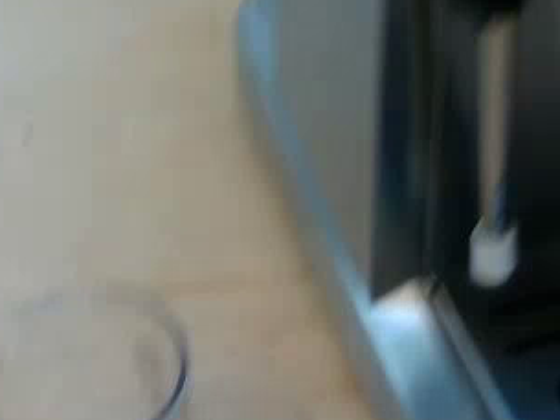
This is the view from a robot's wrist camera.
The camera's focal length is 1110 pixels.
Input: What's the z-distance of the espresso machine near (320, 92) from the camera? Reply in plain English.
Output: The range from the camera to the espresso machine near (320, 92) is 37.2 cm.
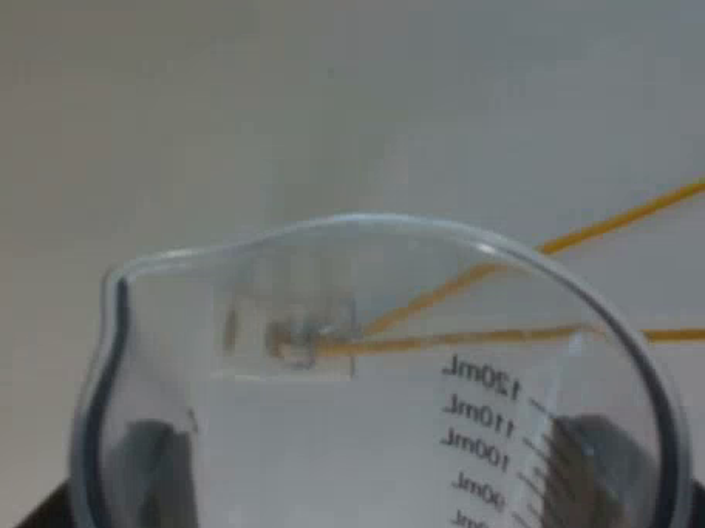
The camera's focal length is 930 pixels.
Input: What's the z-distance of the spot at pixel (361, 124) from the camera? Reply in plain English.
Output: The range from the camera to the spot at pixel (361, 124) is 68.5 cm.
